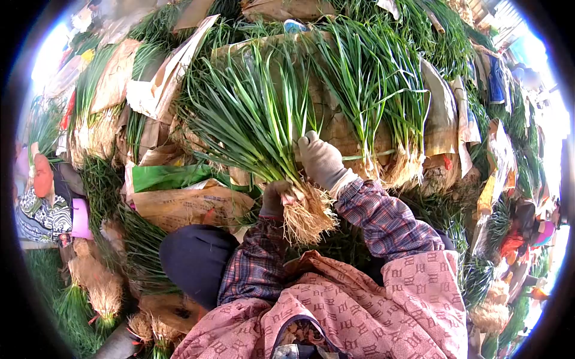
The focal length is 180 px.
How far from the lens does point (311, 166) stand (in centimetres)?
36.6

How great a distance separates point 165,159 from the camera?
0.548m

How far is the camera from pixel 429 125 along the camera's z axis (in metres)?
0.490

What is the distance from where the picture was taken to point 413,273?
8.46 inches

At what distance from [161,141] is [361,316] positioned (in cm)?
71.9

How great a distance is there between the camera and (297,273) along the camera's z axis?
41.7cm

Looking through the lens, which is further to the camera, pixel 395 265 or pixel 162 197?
pixel 162 197

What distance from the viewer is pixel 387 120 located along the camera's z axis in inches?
19.18

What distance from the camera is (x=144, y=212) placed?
0.509 meters

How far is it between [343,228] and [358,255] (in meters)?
0.123

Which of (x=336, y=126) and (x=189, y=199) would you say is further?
(x=189, y=199)

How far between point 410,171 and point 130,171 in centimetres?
88.1

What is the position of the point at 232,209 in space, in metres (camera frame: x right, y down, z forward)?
(-0.230, 0.108, 0.651)

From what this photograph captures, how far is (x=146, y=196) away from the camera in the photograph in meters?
0.465

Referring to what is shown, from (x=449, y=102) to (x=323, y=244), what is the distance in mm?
711

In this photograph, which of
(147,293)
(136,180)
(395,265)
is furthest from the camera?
(147,293)

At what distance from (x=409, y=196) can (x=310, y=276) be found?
507 mm

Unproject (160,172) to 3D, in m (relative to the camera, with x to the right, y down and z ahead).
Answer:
(-0.426, -0.026, 0.475)

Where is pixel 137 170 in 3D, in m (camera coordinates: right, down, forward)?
(-0.500, -0.031, 0.431)

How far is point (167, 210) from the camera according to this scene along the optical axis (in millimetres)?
587

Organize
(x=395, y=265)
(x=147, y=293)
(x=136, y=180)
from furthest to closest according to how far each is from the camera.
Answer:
(x=147, y=293), (x=136, y=180), (x=395, y=265)

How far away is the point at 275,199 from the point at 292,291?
0.630ft
